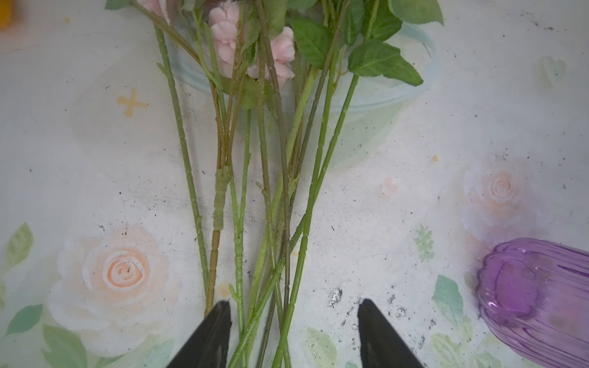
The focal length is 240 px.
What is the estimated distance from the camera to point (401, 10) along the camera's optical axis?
20.2cm

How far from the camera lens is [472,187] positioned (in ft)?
0.846

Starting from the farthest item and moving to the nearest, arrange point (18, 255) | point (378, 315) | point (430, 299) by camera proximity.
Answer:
point (430, 299) → point (18, 255) → point (378, 315)

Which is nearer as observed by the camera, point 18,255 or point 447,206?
point 18,255

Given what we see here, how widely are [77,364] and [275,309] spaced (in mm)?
158

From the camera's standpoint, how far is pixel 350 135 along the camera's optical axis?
9.34 inches

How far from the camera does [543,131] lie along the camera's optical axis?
0.277 meters

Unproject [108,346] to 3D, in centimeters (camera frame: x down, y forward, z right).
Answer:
(12.3, 19.5, -15.1)

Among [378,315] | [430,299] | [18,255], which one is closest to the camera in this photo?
[378,315]

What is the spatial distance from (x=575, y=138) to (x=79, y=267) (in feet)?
1.748

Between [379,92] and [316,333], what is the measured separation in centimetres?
22.9

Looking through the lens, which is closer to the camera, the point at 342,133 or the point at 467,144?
the point at 342,133

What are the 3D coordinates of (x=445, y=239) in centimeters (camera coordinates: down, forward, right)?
(5.4, 25.0, 15.9)

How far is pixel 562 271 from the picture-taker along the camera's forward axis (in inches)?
10.52

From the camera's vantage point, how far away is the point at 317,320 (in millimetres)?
224

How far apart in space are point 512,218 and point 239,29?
331 millimetres

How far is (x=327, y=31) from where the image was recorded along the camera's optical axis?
207 mm

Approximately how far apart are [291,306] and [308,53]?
0.205m

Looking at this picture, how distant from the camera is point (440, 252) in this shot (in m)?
0.248

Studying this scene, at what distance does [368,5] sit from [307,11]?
0.178ft

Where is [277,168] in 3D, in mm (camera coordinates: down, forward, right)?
(-14, 224, -16)

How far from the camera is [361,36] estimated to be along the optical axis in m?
0.215

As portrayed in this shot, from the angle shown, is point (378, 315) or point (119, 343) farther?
point (119, 343)
